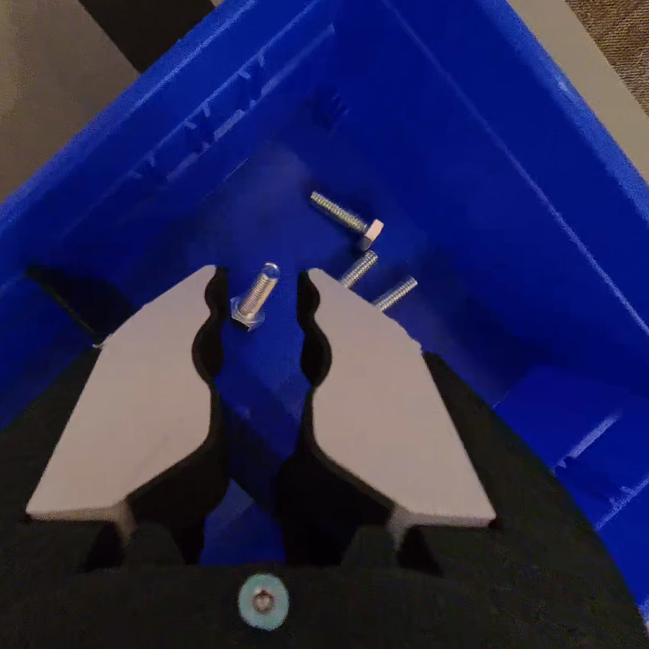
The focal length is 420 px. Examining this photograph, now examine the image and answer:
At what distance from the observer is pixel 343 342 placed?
0.10 metres

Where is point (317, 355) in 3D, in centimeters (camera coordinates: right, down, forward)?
(-0.3, 0.7, 9.9)

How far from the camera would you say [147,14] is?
0.18 meters

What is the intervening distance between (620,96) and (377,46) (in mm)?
163

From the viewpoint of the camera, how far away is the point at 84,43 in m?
0.18

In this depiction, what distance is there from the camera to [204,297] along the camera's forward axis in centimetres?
10.6

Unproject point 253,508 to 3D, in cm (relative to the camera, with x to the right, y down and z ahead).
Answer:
(-4.0, 9.6, 22.0)

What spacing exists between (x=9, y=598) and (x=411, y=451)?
0.199ft

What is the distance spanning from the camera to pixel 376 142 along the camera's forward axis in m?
0.19

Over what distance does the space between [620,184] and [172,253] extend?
169 mm

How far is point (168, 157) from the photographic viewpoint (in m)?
0.13

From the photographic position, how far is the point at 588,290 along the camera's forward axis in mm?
171

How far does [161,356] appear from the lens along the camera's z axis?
0.09 metres

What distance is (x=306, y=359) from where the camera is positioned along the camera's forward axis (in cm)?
10.8

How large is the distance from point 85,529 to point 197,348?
0.04m

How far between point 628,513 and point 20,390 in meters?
0.26

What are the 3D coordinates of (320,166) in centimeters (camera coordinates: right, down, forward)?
(-0.4, -7.8, 20.8)

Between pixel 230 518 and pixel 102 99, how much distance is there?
21.8 cm
